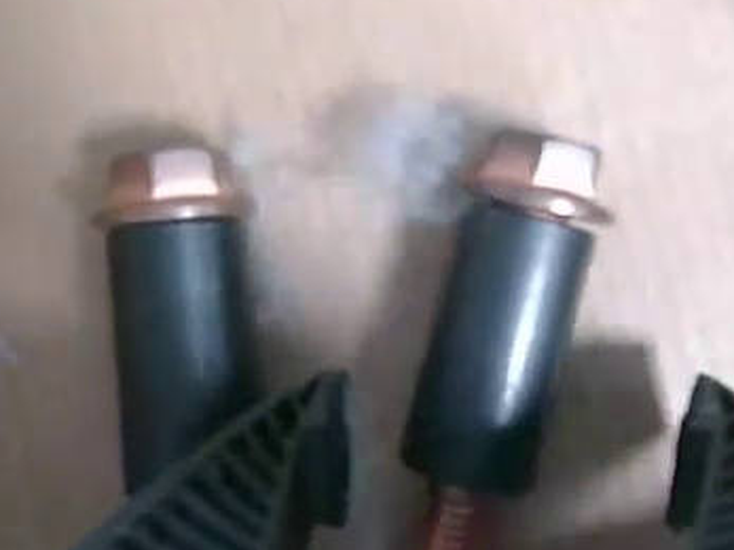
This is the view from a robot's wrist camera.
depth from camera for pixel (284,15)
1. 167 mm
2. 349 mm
1.
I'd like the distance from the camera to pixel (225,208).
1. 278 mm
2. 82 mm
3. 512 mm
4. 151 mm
4.
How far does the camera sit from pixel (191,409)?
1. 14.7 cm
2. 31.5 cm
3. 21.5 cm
1.
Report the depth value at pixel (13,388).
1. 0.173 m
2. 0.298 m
1.
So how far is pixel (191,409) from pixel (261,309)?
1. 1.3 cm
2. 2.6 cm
2.
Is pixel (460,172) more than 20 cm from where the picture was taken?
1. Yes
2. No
2.
